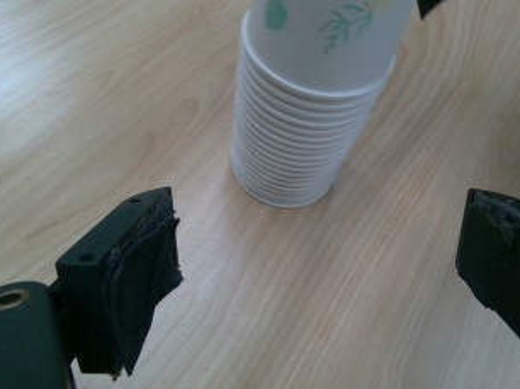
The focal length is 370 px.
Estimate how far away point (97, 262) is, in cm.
6.3
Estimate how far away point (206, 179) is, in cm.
24.1
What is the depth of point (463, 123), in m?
0.302
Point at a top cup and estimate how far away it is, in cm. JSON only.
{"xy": [322, 41], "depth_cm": 13.5}
